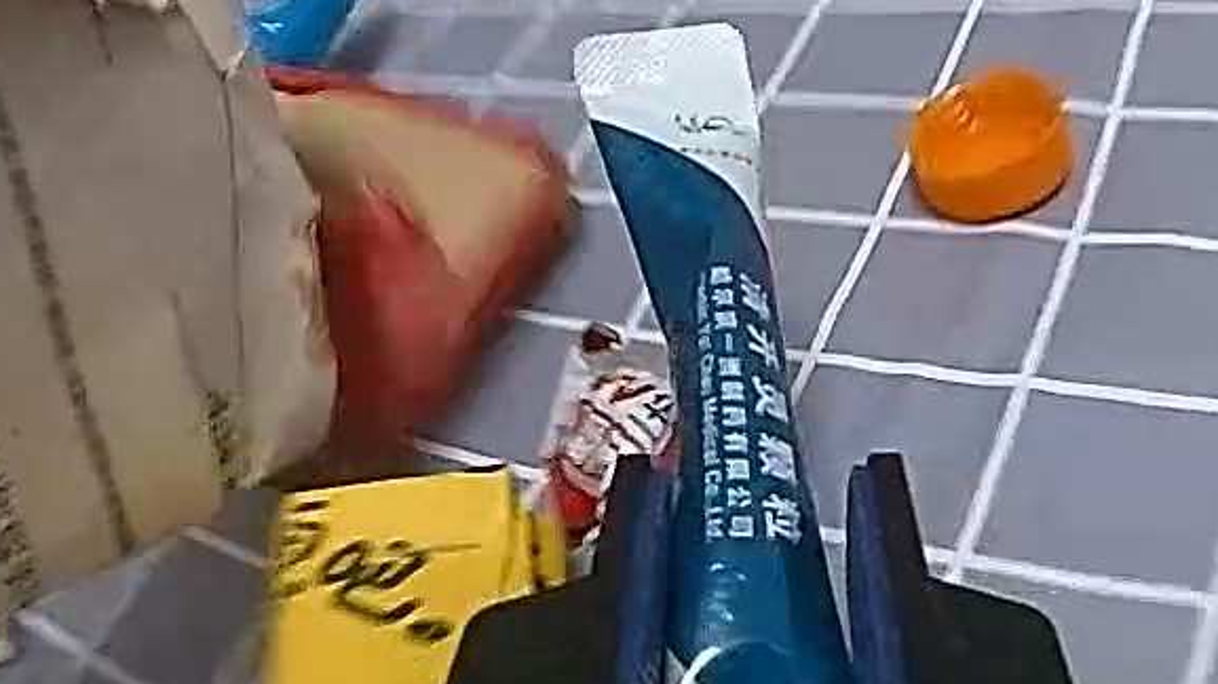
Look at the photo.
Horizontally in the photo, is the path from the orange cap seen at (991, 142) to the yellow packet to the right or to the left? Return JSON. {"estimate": "left"}
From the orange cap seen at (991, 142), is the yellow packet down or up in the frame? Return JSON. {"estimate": "down"}
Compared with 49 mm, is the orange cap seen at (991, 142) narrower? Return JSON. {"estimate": true}
